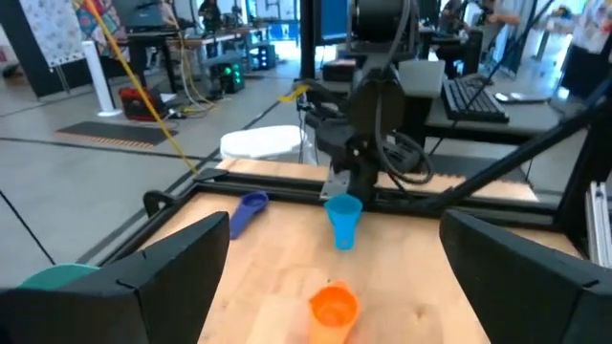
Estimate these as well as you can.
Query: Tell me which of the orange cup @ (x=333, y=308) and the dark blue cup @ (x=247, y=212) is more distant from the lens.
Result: the dark blue cup
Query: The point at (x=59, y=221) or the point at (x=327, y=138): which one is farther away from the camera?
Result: the point at (x=59, y=221)
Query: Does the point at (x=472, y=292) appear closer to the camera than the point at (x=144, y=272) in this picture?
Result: no
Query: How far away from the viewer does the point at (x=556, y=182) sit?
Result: 222.5 cm
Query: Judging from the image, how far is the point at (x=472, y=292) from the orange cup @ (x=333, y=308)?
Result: 33.6 cm
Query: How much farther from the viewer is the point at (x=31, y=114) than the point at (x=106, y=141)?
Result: 92.0 cm
